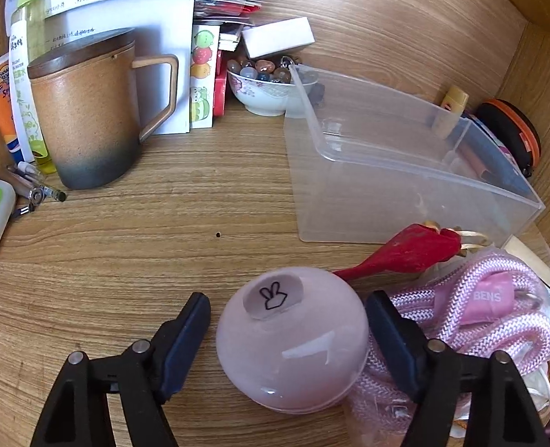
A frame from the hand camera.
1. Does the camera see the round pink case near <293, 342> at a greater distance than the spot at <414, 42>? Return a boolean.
False
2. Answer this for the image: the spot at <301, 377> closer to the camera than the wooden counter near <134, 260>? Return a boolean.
True
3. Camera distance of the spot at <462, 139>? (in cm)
Around 26.2cm.
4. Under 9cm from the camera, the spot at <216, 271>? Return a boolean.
False
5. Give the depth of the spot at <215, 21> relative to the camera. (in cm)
Around 16.5cm.
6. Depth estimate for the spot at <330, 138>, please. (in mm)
Around 263mm.
